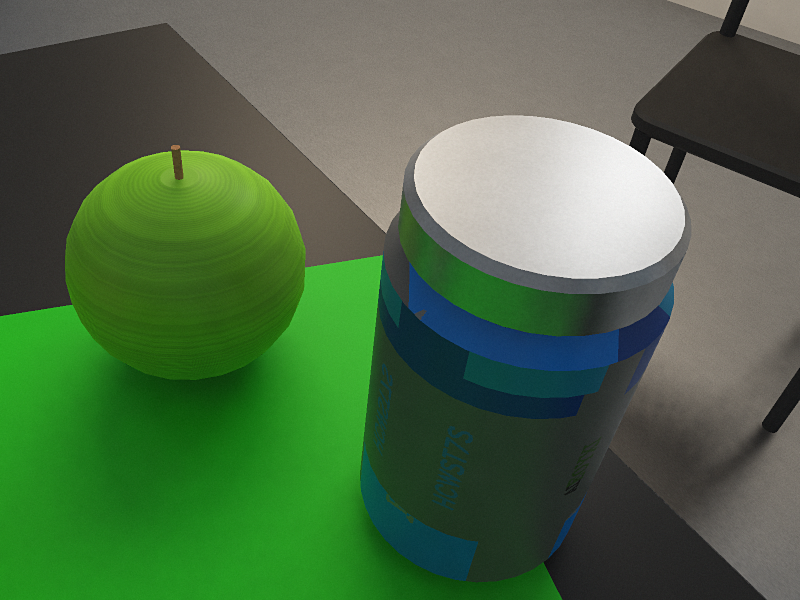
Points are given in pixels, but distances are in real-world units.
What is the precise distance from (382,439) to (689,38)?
2633 mm

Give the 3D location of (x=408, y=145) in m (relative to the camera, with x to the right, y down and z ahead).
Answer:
(0.021, -0.375, 1.884)

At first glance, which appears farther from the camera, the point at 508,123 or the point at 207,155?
the point at 207,155

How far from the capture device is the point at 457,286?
0.481 feet

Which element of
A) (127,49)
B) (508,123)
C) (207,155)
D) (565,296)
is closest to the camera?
(565,296)

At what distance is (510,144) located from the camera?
169 millimetres

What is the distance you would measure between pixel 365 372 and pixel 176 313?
75 millimetres

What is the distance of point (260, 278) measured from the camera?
0.733 feet

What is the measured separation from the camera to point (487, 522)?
18.8 centimetres

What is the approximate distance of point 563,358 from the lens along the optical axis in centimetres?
15.0

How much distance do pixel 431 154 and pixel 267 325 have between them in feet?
0.301

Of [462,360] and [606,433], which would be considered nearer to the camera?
[462,360]

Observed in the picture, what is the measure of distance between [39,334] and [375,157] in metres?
1.608

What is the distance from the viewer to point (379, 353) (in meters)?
0.181

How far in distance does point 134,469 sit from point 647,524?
0.155 meters

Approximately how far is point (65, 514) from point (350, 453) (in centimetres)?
8.3

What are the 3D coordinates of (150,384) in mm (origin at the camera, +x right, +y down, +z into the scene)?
(-82, 28, 254)

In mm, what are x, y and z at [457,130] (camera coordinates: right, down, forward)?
(13, -37, 171)

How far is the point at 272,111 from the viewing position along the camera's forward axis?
1.937 metres

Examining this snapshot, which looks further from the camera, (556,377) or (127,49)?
(127,49)

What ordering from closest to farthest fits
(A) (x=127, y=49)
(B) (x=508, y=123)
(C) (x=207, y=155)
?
1. (B) (x=508, y=123)
2. (C) (x=207, y=155)
3. (A) (x=127, y=49)

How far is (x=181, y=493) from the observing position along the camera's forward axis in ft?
0.744

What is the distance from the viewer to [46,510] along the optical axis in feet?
0.718
